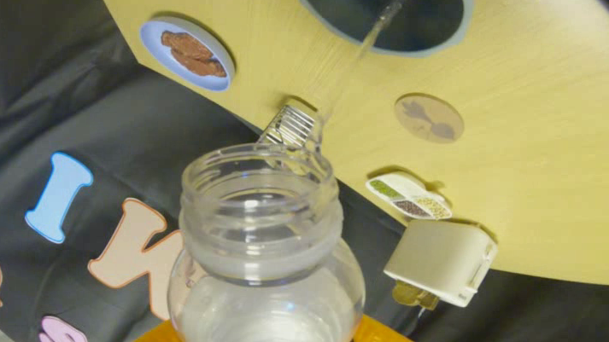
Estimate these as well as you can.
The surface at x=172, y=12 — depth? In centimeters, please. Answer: Its depth is about 34.2 cm.
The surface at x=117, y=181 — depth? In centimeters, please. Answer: Its depth is about 64.7 cm.
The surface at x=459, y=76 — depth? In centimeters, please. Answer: Its depth is about 23.4 cm.
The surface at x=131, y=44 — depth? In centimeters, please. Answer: Its depth is about 48.6 cm.
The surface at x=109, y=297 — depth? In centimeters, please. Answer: Its depth is about 59.5 cm.
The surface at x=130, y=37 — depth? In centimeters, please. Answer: Its depth is about 44.8 cm.
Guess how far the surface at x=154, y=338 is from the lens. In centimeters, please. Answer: Close to 8.4 cm.
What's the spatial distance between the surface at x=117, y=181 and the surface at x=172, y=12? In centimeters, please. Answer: About 54.2 cm apart.
